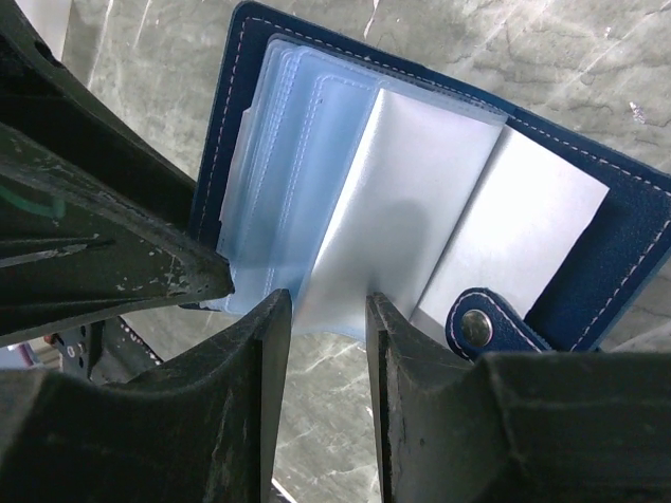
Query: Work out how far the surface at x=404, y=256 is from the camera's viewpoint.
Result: approx. 13.5 cm
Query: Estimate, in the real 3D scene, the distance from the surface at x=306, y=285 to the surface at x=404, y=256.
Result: approx. 3.4 cm
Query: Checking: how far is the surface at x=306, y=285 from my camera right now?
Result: approx. 13.9 cm
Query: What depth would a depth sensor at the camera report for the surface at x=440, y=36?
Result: approx. 14.0 cm
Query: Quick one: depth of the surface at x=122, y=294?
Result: approx. 12.6 cm
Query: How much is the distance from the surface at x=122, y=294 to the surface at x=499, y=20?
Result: approx. 14.4 cm
